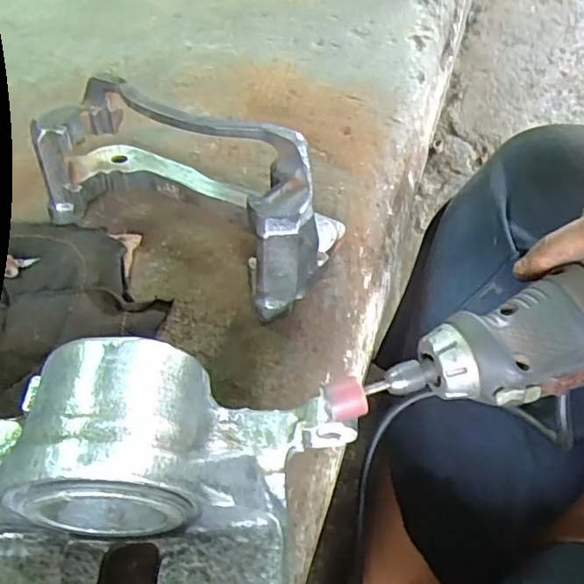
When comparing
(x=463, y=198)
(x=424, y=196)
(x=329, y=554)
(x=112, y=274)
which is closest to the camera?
(x=112, y=274)

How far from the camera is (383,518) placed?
344mm

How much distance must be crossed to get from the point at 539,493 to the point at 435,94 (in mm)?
308

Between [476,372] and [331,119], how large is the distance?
26.5cm

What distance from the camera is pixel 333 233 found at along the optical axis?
31.4cm

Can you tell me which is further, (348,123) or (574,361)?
(348,123)

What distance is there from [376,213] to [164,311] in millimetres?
148

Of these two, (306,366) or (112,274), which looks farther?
(112,274)

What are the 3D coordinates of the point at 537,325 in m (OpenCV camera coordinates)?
(0.090, 0.012, 0.202)

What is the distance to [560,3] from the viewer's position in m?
0.98

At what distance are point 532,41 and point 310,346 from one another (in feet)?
2.81

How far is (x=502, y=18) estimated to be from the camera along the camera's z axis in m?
0.96

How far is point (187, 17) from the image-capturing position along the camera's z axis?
0.53 meters

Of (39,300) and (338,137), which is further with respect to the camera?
(338,137)

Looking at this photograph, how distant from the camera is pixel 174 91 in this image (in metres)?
0.45

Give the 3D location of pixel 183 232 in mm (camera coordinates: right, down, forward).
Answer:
(-67, -37, 343)

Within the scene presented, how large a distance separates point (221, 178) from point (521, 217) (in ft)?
0.64

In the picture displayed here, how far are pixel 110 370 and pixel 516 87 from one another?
82.9 cm

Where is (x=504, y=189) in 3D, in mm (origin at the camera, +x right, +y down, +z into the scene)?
(135, -65, 350)

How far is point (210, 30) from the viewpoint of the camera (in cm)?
50.9

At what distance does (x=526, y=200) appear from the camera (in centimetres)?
33.7

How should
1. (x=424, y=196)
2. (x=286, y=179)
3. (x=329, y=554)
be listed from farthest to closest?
1. (x=424, y=196)
2. (x=329, y=554)
3. (x=286, y=179)

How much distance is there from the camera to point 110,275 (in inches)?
12.29
